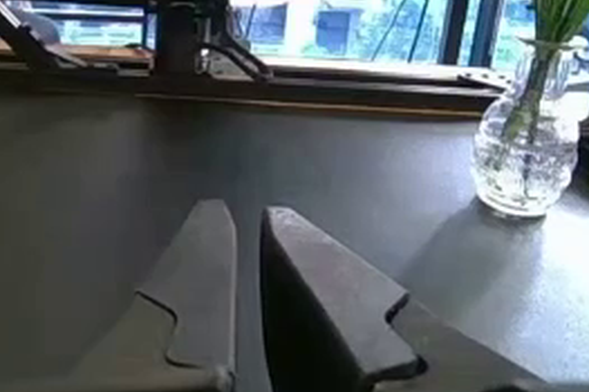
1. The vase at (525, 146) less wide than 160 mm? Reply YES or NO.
YES.
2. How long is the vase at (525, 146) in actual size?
around 0.132 m
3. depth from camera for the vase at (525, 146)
The camera is 0.533 m from the vase at (525, 146).
